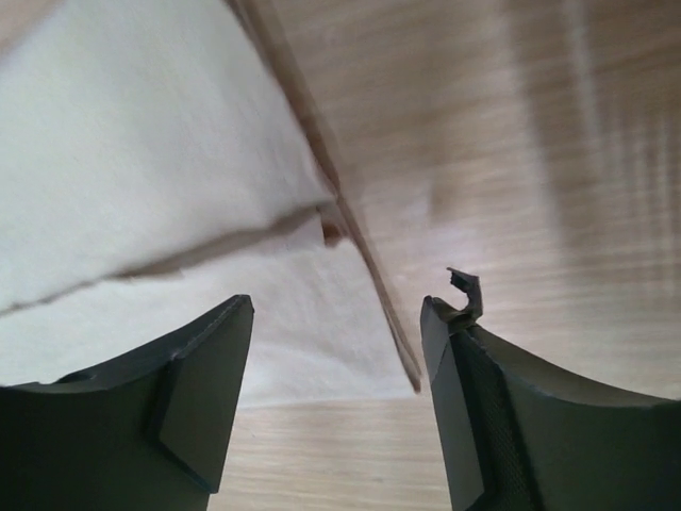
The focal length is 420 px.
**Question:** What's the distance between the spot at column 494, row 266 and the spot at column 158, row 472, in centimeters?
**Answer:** 14.6 cm

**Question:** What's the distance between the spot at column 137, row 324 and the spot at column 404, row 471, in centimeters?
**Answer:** 19.9 cm

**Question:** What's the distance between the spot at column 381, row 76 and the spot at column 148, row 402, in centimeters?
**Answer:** 12.4 cm

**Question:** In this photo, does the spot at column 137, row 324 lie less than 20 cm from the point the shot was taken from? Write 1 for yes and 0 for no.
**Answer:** 0

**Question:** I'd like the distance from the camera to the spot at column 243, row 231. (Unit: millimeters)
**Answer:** 197 mm

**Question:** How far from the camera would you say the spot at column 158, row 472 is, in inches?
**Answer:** 3.0 in

